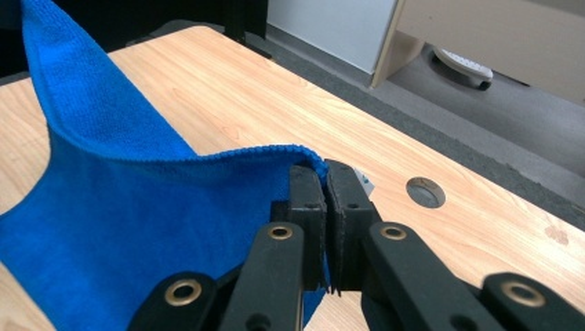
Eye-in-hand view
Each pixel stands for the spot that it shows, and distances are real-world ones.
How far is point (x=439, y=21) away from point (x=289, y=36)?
0.85 meters.
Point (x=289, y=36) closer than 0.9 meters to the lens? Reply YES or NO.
NO.
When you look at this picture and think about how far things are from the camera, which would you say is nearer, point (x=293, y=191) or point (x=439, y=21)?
Point (x=293, y=191).
